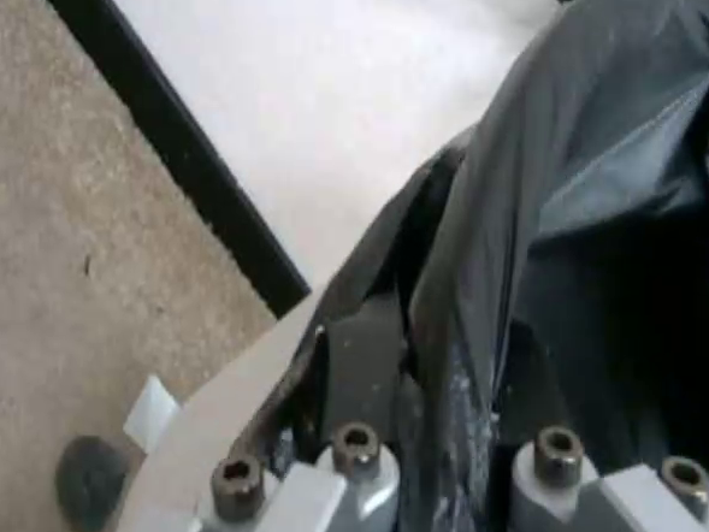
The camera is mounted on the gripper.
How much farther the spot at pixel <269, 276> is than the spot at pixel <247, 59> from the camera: 9 centimetres.
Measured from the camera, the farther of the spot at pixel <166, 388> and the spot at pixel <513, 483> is the spot at pixel <166, 388>.
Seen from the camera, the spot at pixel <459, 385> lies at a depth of 10 centimetres.
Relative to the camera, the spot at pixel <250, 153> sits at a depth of 61 centimetres.
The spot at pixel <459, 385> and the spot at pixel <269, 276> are 57 centimetres apart.
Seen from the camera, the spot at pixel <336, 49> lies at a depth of 55 centimetres.
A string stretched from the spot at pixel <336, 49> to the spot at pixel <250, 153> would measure 13 centimetres.
